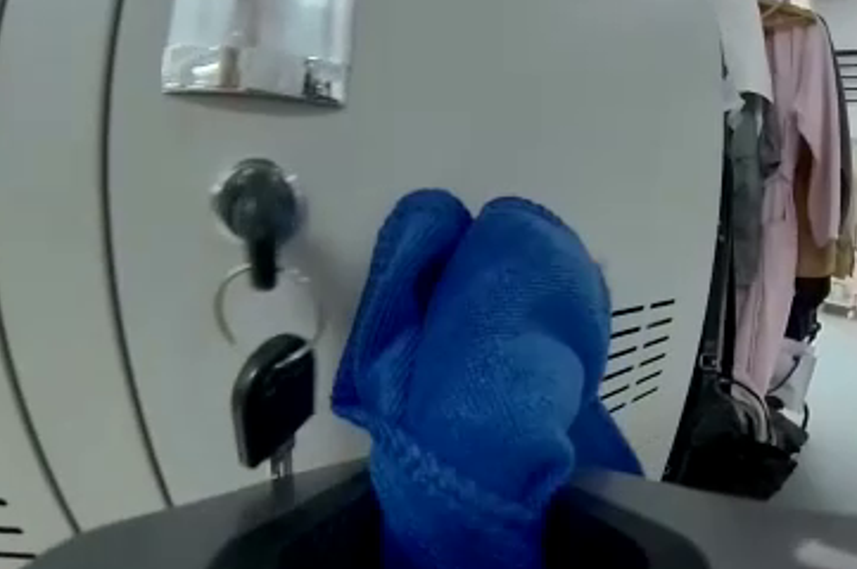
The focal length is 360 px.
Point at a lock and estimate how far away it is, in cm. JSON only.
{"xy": [257, 200], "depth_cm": 7.2}
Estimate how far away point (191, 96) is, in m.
0.066
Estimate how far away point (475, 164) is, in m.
0.105
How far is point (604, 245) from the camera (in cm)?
14.1
